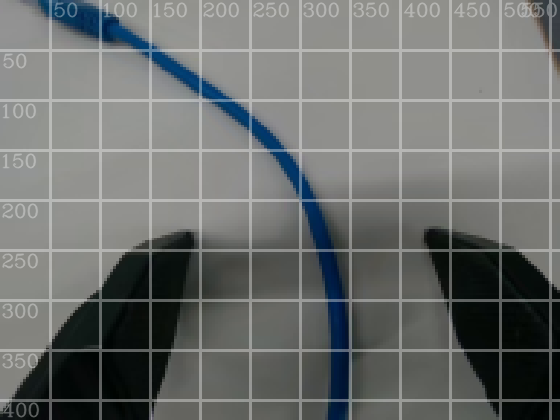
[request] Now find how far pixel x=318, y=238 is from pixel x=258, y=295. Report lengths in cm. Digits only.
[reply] 2.3
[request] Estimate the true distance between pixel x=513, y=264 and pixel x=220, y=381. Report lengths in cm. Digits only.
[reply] 7.3
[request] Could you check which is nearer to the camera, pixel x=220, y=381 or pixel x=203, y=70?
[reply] pixel x=220, y=381
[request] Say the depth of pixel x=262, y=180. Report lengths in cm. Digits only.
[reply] 10.4
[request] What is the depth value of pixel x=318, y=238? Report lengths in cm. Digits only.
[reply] 9.6
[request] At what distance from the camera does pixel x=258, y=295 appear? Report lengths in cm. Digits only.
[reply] 9.6
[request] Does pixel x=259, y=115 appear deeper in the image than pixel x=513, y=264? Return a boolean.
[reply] True
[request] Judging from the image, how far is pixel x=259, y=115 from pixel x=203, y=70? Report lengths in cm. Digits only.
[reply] 2.5
